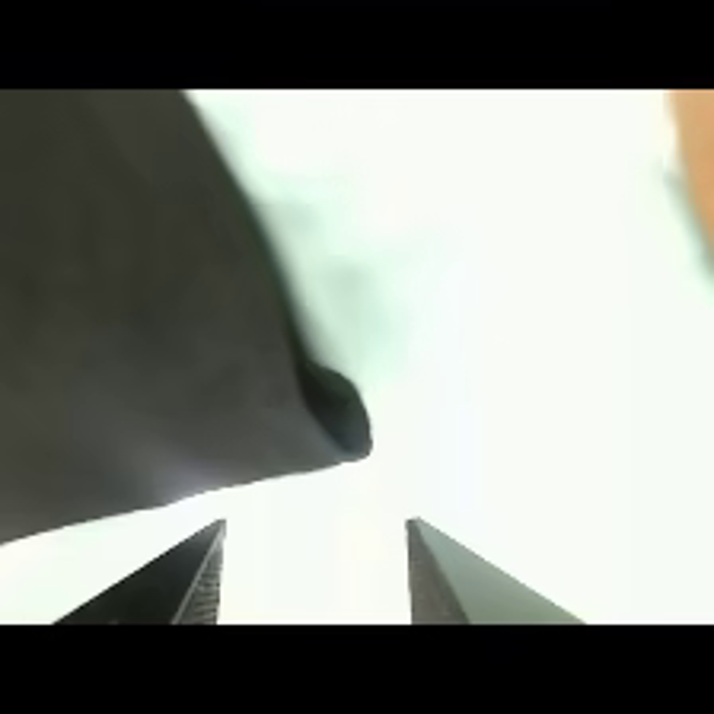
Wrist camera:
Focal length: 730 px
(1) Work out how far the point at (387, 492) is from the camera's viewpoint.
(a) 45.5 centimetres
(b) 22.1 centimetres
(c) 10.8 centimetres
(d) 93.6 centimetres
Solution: (b) 22.1 centimetres
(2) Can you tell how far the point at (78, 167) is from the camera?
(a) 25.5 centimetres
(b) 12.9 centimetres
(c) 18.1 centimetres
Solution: (c) 18.1 centimetres
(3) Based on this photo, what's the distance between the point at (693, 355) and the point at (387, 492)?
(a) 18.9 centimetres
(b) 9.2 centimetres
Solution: (b) 9.2 centimetres
